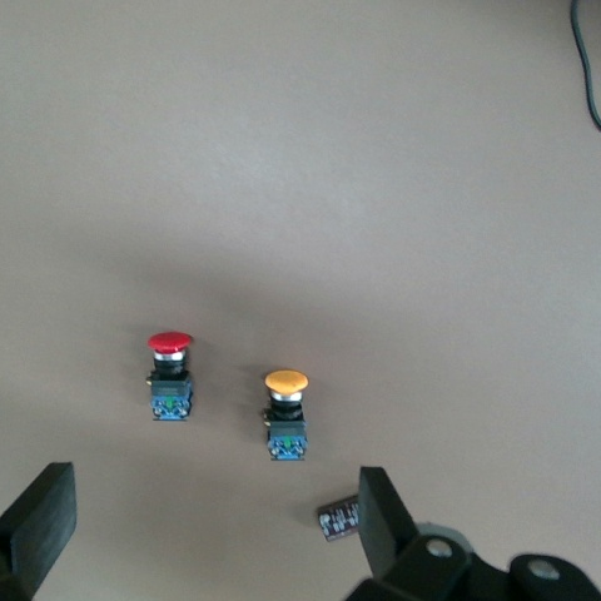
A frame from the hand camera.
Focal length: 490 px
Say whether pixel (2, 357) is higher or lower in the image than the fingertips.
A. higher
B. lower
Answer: A
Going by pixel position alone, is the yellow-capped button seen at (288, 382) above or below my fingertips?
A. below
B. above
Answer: B
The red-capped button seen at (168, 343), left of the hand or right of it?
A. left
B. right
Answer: A
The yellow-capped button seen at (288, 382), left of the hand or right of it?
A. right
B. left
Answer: A
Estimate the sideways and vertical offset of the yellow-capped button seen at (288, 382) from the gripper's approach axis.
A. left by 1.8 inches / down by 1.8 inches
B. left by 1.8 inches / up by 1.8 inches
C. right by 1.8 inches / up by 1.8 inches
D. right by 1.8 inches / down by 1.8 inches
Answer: D
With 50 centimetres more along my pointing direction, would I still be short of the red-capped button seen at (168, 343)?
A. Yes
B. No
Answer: B
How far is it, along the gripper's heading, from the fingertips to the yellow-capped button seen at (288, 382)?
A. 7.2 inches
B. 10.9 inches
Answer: B
